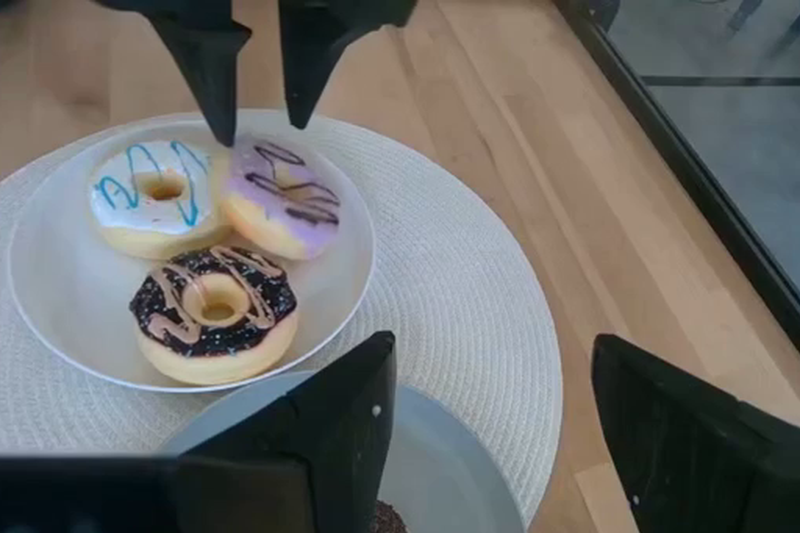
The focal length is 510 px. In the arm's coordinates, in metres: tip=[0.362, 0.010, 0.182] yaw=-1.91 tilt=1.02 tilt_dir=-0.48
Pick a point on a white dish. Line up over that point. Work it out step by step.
White dish: at (46, 319)
Going straight down, the gripper lands at: (390, 526)
Offset right in the picture ≈ -0.184 m
Offset up in the picture ≈ 0.085 m
Picture right, in the arm's axes = (cos(yaw), sin(yaw)) = (cos(-1.91), sin(-1.91)) = (-0.333, -0.943)
Picture up, in the arm's axes = (-sin(yaw), cos(yaw)) = (0.943, -0.333)
Move = offset right × picture right + offset up × picture up = -0.184 × (-0.333, -0.943) + 0.085 × (0.943, -0.333) = (0.141, 0.145) m
Target = tip + move = (0.362, 0.010) + (0.141, 0.145) = (0.503, 0.155) m
Distance to move = √(0.141² + 0.145²) = 0.202 m
Lined up to begin with (within 0.02 m)? 0.202 ≥ 0.02, so no
